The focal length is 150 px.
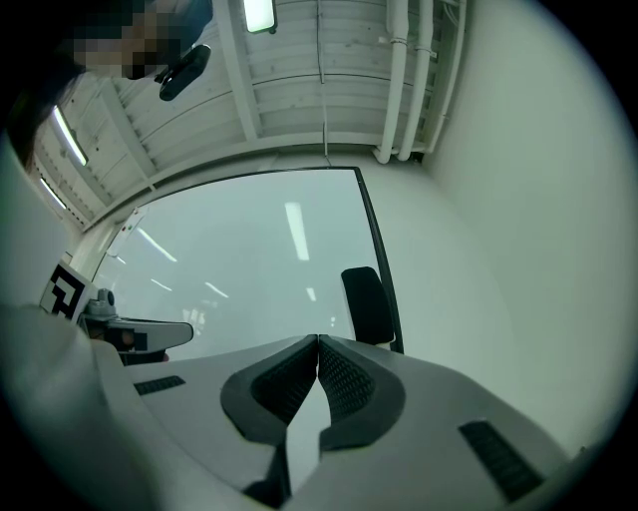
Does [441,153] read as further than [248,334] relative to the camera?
Yes

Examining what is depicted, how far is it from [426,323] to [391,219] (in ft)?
1.855

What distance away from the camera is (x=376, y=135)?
104.6cm

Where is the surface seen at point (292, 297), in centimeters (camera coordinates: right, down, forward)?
(-4.4, 6.3, 23.9)

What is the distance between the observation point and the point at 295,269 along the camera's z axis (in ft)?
0.871

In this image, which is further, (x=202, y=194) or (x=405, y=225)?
(x=405, y=225)

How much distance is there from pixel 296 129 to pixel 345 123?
465 mm

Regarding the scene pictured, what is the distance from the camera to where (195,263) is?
0.285 meters

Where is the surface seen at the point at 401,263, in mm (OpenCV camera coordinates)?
(376, 22, 644)

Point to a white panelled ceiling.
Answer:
(300, 101)

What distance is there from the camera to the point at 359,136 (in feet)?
3.504

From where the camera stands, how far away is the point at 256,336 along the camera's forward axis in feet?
0.688

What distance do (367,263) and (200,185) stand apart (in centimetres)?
67.6

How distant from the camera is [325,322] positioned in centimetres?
21.6

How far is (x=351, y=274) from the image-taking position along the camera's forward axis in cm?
21.7

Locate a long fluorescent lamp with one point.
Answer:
[260, 13]

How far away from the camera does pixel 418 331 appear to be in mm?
487

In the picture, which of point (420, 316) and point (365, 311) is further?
point (420, 316)

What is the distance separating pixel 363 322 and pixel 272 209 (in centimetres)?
32.3
